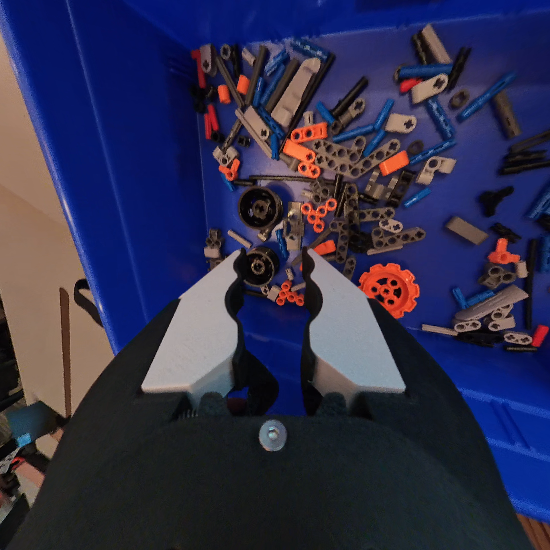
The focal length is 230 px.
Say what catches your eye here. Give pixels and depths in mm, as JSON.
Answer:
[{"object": "orange gear", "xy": [388, 290], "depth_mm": 167}, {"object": "small black wheel hub", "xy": [261, 266], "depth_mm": 195}, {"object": "blue plastic bin", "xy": [134, 178], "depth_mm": 139}, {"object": "larger black hub", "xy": [260, 208], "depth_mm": 175}]

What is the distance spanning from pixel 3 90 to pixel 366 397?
0.393m

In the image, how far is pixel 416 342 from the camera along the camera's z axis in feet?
0.245

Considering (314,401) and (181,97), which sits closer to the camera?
(314,401)

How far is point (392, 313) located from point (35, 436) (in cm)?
114.3

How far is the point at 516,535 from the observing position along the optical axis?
0.040 meters

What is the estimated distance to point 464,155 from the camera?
134 mm

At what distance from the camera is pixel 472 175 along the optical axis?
136 millimetres

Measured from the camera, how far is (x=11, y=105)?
0.749 ft

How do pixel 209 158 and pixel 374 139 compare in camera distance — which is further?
pixel 209 158

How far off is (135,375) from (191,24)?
0.604ft

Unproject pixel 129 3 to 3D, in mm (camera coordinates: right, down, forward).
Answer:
(-74, -138, 117)

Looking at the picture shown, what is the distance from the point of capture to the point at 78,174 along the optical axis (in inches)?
4.49

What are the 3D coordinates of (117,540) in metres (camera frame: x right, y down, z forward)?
(-0.025, 0.042, 0.037)

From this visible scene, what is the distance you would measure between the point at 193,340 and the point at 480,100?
0.586ft

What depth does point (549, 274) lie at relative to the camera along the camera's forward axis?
14.3 cm

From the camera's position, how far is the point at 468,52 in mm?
115
